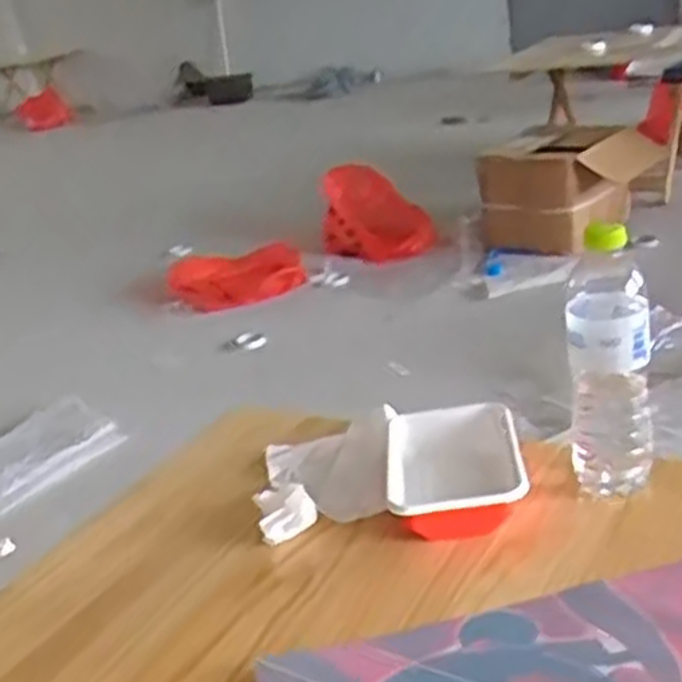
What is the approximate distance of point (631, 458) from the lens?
83.4cm

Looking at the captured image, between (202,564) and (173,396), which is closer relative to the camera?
(202,564)

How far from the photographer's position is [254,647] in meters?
0.710

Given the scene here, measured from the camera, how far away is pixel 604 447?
0.841 metres

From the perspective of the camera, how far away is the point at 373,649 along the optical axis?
68.6 centimetres

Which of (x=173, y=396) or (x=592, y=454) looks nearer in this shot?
(x=592, y=454)

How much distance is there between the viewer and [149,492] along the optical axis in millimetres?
1034

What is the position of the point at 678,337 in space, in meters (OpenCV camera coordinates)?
(0.765, -0.008, 2.095)

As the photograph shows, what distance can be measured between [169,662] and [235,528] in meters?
0.164

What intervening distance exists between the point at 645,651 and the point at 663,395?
129.8 cm

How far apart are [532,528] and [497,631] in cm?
12.8

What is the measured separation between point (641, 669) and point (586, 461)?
24.2 centimetres

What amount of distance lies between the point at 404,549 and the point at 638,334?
26.9cm

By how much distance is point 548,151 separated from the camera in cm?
275.6

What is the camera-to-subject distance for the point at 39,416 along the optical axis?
2.632 meters

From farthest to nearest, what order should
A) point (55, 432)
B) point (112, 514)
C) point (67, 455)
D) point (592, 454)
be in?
1. point (55, 432)
2. point (67, 455)
3. point (112, 514)
4. point (592, 454)

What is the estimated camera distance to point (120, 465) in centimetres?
241.0

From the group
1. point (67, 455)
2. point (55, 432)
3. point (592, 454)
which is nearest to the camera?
point (592, 454)

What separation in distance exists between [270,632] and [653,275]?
226.6cm

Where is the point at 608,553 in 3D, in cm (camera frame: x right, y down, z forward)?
(23.3, 18.5, 79.5)

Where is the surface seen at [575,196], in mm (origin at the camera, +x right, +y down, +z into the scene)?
(709, -435, 2845)

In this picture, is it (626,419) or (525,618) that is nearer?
(525,618)

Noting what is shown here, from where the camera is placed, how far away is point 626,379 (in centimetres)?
82.0
